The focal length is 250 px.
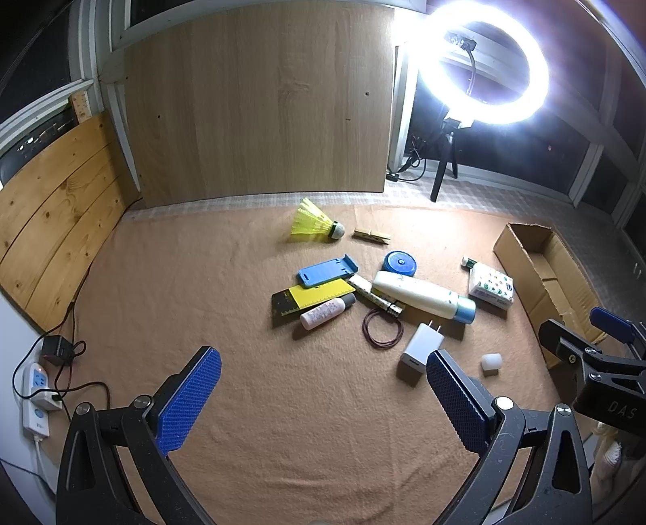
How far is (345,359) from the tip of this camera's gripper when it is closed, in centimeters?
15.6

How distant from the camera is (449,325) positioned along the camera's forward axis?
0.980 feet

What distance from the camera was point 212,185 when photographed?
46.4 cm

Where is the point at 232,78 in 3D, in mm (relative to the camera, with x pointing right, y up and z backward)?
(-169, 362, -328)

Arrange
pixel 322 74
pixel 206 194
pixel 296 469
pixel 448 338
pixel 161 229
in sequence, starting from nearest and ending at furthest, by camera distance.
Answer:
pixel 296 469 < pixel 448 338 < pixel 322 74 < pixel 161 229 < pixel 206 194

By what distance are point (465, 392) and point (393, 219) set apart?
1.324 ft

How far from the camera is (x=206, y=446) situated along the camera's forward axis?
197 millimetres

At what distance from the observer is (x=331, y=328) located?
297 mm

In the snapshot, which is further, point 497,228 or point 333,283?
point 497,228

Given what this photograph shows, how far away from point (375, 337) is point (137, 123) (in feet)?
2.000

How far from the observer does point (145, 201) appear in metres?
0.460

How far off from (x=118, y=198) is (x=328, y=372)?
0.621 metres

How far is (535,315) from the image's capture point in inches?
11.08

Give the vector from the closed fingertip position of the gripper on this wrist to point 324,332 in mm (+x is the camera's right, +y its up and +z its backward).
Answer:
(0, -34, -164)

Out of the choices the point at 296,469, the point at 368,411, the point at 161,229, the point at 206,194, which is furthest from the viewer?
the point at 206,194

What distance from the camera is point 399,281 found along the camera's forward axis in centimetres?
31.3

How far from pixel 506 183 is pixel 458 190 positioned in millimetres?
273

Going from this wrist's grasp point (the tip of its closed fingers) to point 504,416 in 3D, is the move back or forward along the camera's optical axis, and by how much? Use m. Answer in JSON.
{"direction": "back", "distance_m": 0.076}

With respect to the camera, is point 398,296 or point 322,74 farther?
point 322,74

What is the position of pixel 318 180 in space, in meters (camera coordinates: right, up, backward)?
(-0.011, 0.192, -0.480)

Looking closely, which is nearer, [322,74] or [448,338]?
[448,338]

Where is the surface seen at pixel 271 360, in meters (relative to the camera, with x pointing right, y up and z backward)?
(-0.060, -0.098, -0.268)

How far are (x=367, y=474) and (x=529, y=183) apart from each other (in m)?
0.971

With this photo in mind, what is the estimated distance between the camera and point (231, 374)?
0.254 meters

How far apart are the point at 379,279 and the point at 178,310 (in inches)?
11.06

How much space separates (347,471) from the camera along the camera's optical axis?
189mm

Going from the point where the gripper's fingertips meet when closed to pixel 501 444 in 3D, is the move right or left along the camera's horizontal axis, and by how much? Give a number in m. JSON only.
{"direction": "right", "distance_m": 0.049}
